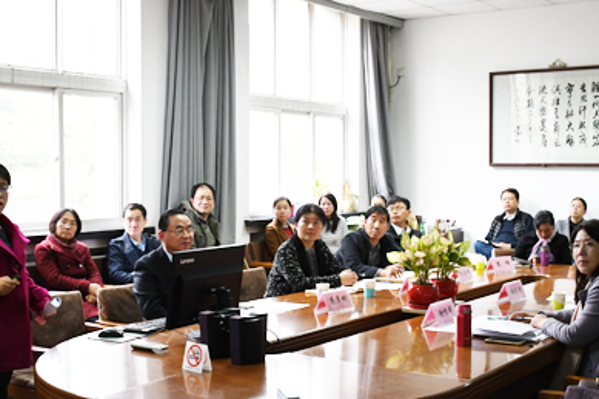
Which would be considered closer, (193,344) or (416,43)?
(193,344)

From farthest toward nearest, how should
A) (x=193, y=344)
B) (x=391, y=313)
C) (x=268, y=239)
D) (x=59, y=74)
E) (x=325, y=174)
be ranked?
(x=325, y=174)
(x=268, y=239)
(x=59, y=74)
(x=391, y=313)
(x=193, y=344)

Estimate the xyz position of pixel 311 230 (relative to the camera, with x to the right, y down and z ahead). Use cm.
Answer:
(8, 19, 462)

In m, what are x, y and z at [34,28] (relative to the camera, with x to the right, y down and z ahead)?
(-2.03, -1.31, 5.91)

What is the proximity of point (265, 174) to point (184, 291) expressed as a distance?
5108 millimetres

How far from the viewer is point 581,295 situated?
3.41 meters

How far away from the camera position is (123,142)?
21.8ft

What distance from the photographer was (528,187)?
28.4ft

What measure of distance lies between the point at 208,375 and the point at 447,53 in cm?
720

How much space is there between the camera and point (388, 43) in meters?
9.47

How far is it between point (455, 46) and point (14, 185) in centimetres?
541

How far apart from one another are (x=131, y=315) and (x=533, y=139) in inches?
227

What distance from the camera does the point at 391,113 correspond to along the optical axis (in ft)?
31.4

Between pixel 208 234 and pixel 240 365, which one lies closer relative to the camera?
pixel 240 365

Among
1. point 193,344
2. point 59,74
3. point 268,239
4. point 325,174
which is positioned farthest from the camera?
point 325,174

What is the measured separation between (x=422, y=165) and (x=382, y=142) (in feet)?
1.98

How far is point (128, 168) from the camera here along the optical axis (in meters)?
6.64

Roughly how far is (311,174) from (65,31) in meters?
3.51

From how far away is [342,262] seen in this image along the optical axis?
5.56 m

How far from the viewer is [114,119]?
661cm

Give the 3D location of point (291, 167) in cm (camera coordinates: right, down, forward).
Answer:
(-8, -36, 854)

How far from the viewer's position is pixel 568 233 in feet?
26.5

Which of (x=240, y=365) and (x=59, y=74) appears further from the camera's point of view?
(x=59, y=74)
